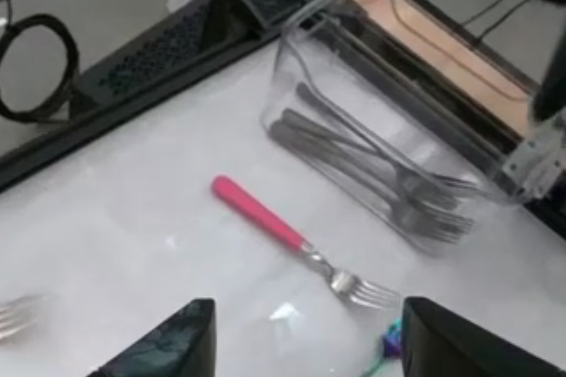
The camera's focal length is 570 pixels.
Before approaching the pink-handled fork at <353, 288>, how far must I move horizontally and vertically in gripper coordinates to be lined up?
7.7 centimetres to the right, 15.7 centimetres down
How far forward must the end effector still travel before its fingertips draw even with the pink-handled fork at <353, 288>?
~34.6 centimetres
